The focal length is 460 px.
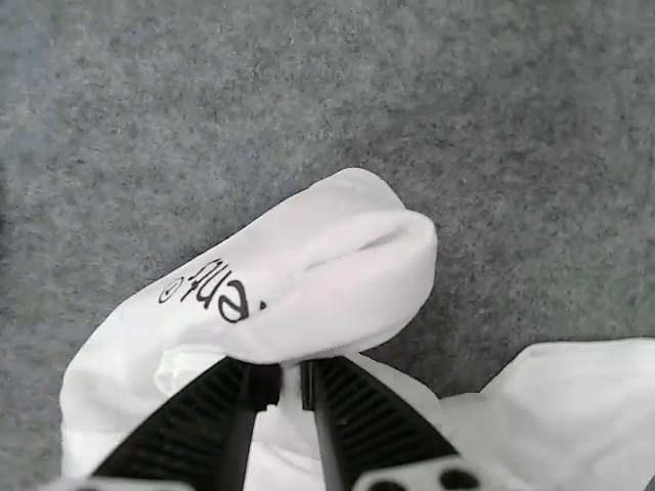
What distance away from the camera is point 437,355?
0.811ft

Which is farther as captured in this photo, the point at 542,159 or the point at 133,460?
the point at 542,159

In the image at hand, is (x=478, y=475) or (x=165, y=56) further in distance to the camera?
(x=165, y=56)

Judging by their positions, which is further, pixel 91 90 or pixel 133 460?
pixel 91 90

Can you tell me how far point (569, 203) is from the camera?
23.1cm

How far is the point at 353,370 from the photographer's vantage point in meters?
0.108

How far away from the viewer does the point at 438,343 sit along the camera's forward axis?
0.246m

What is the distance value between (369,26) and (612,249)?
0.538 feet

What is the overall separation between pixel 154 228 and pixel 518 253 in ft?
0.591

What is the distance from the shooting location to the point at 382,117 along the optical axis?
216 millimetres

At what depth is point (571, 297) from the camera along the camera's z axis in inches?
9.58

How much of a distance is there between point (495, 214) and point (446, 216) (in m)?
0.024

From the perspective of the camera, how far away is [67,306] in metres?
0.231

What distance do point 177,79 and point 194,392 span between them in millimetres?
156

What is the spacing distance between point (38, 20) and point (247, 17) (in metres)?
0.089

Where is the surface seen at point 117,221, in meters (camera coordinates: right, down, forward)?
(-0.095, -0.009, 0.222)

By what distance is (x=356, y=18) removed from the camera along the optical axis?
0.676 ft

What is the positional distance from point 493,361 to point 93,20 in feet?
0.831

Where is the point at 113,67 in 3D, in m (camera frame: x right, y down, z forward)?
(-0.089, -0.076, 0.206)

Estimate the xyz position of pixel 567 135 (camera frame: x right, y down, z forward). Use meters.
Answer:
(0.120, -0.050, 0.223)

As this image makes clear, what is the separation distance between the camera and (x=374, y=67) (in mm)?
211
